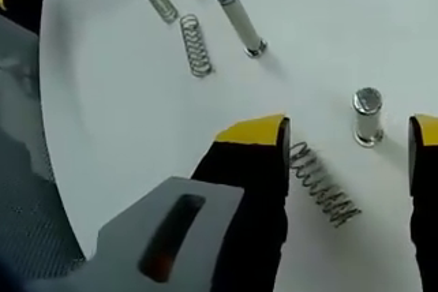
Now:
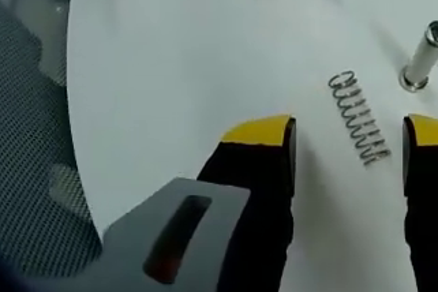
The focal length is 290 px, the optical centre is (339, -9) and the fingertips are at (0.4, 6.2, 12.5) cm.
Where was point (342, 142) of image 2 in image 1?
[309, 208]
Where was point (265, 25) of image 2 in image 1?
[213, 107]
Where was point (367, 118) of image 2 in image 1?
[328, 183]
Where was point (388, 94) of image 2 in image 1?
[346, 154]
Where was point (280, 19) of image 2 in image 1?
[227, 100]
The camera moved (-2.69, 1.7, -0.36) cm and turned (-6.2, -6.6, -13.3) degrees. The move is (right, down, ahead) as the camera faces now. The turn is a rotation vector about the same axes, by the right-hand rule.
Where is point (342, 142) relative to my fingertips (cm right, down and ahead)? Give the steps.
Same point in image 1: (309, 208)
Lens distortion: too large to triangulate
Depth by eye ≈ 13.8 cm
Right of the camera ≈ 0.2 cm
Down from the camera ≈ 8.0 cm
From the fingertips = (right, down, depth) - fingertips = (0.2, 8.0, 13.8) - (0.4, 6.2, 12.5) = (-0.2, 1.8, 1.3) cm
If I closed now, would that point be between the fingertips? no
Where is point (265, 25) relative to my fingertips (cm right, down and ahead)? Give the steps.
Same point in image 1: (213, 107)
Lens distortion: too large to triangulate
Depth by eye ≈ 18.4 cm
Right of the camera ≈ -4.9 cm
Down from the camera ≈ 2.2 cm
From the fingertips = (right, down, depth) - fingertips = (-4.9, 2.2, 18.4) - (0.4, 6.2, 12.5) = (-5.3, -4.0, 5.9) cm
If I closed now, would that point be between the fingertips? no
